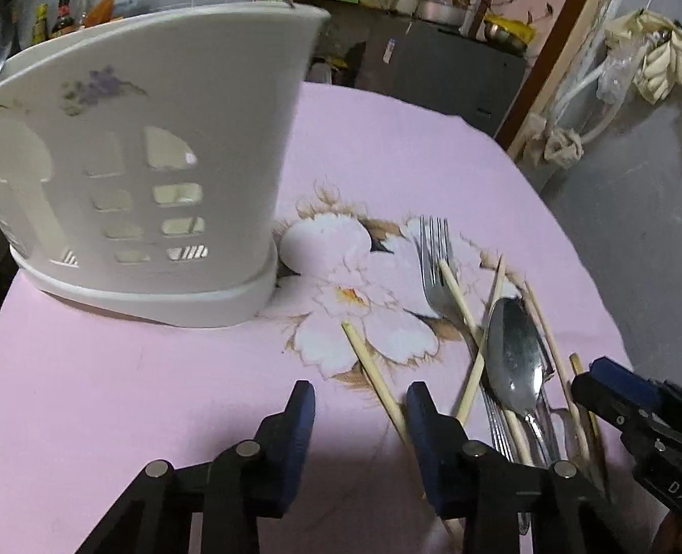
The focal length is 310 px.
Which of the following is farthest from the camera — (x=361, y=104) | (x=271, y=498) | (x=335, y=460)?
(x=361, y=104)

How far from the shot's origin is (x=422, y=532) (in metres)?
0.09

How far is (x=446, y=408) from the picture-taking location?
0.409 ft

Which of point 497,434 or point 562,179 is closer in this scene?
point 497,434

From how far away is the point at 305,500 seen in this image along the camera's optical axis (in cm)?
9.5

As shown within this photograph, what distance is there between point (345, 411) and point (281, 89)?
118 millimetres

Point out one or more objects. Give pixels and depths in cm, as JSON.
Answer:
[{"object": "steel spoon", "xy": [512, 357], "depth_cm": 12.4}, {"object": "fork", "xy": [440, 297], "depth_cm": 17.2}, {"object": "white utensil holder", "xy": [133, 171], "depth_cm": 7.1}]

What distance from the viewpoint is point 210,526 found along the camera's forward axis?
0.05m

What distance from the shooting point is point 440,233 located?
0.21m

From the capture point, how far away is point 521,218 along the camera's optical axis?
0.27 m

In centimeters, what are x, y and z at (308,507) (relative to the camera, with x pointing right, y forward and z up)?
(-1.4, 9.3, -8.5)

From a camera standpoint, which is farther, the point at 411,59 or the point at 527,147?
the point at 411,59

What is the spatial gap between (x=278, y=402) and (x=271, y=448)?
0.142ft

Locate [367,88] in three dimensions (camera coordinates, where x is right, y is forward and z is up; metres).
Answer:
(0.096, 1.148, 0.807)

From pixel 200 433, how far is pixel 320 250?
0.371ft

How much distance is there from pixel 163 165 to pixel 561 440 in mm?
211

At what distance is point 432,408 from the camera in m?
0.10

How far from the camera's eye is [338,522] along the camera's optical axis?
90mm
